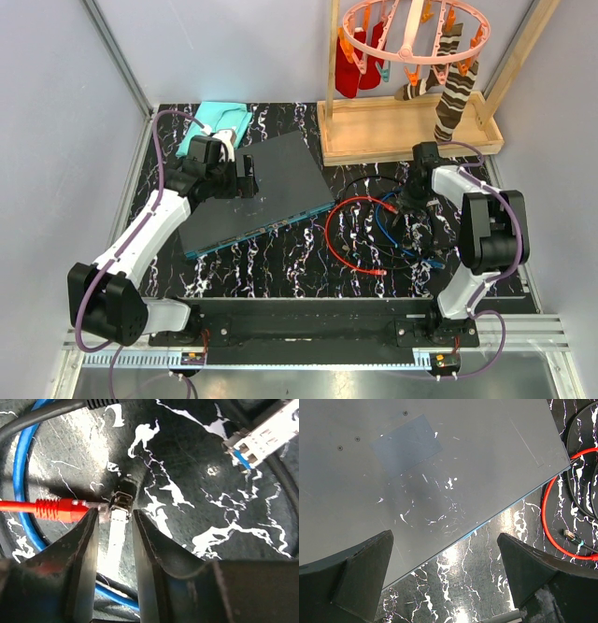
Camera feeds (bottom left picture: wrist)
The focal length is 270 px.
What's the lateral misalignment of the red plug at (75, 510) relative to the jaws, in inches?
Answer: My estimate is 0.9 inches left.
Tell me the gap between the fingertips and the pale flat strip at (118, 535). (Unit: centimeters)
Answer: That's about 2.5 centimeters.
